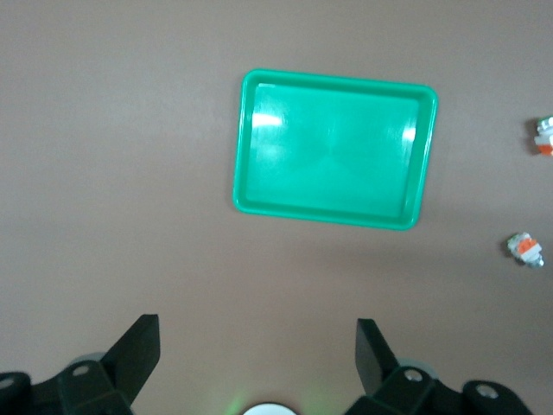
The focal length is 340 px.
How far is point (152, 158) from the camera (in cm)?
62.9
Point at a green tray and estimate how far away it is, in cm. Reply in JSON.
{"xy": [336, 150], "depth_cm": 61.2}
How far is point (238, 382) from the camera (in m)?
0.705
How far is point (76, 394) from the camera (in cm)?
9.3
